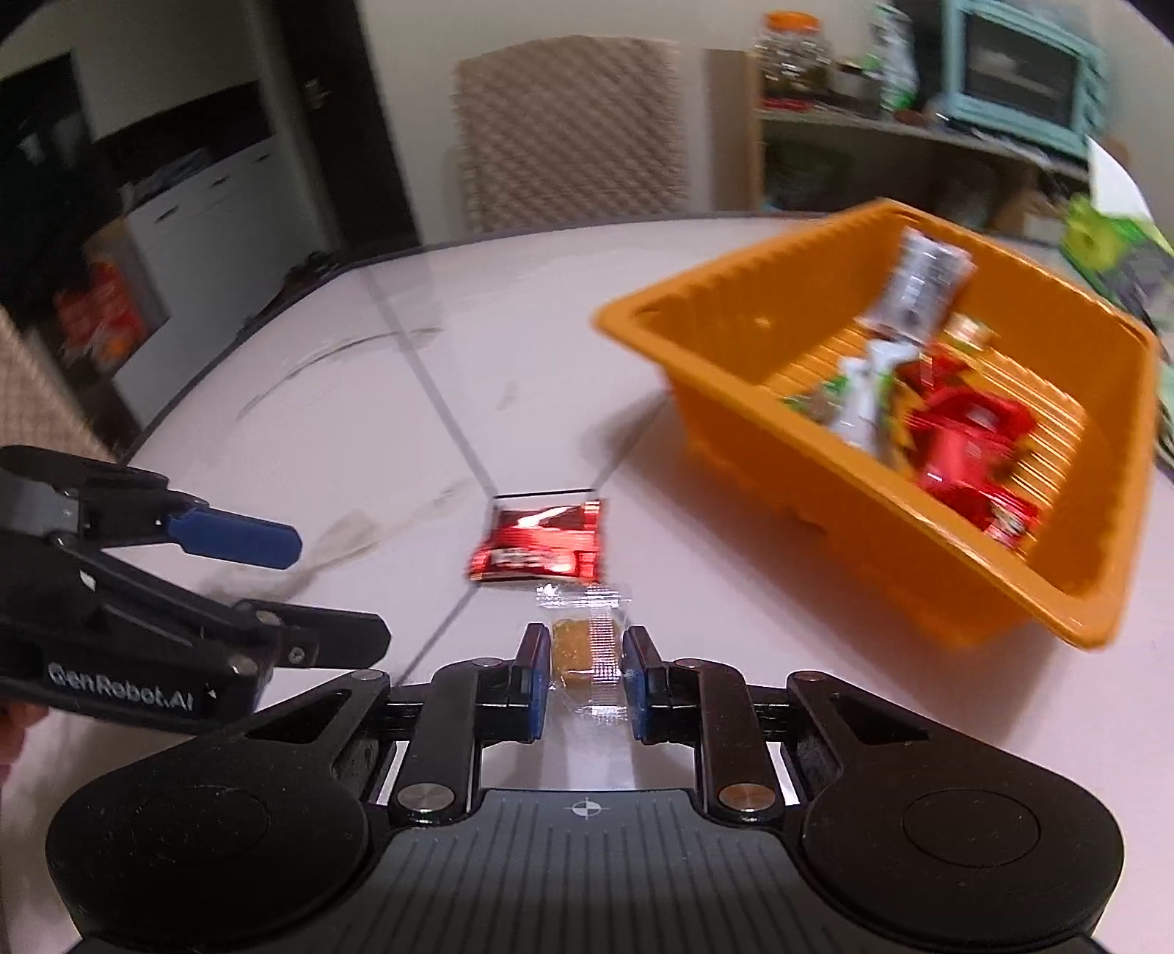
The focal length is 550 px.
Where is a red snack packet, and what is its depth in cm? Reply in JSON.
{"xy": [552, 541], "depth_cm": 20.5}
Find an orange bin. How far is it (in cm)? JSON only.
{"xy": [748, 329], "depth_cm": 24.9}
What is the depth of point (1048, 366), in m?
0.244
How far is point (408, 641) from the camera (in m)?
0.198
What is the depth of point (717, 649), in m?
0.181
